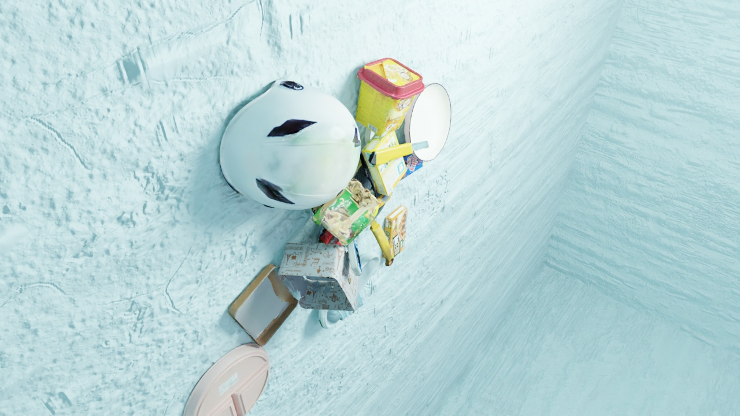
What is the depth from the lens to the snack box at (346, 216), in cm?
106.2
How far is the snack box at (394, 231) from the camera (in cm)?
147.9
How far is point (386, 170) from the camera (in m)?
1.152
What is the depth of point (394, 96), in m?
1.023
